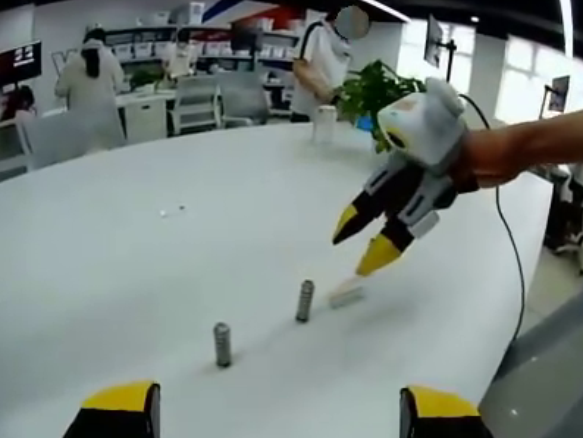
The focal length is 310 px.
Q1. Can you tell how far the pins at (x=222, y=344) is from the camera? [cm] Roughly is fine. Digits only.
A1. 27

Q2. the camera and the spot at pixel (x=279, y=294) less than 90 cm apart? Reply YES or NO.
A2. YES

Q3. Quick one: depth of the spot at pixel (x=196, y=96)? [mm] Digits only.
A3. 2845

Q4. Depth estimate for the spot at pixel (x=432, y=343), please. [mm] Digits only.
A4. 336

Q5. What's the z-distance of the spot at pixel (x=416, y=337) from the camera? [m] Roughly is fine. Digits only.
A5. 0.34

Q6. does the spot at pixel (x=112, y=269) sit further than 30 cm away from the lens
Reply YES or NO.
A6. YES

